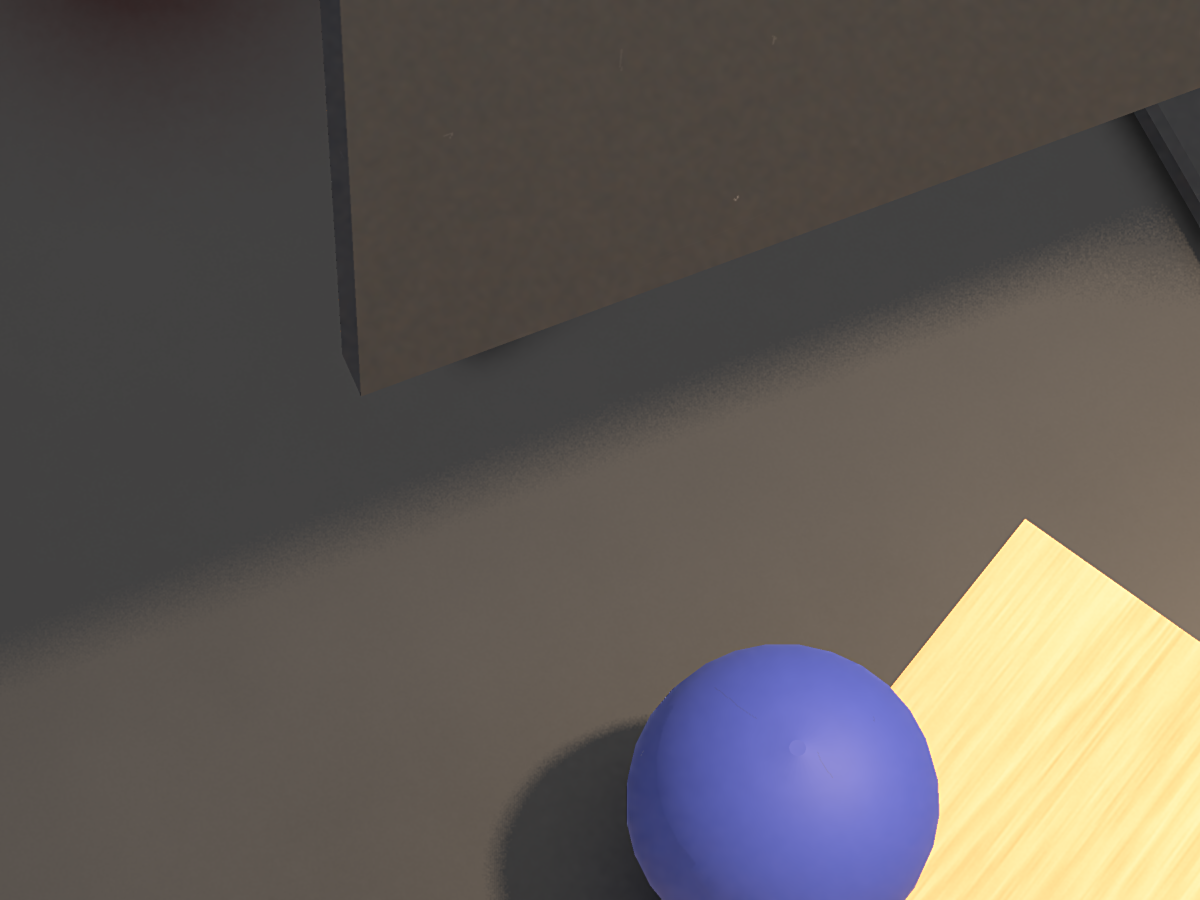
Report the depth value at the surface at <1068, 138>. 27.0 inches
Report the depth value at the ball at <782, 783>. 22.2 inches
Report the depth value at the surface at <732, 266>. 26.4 inches
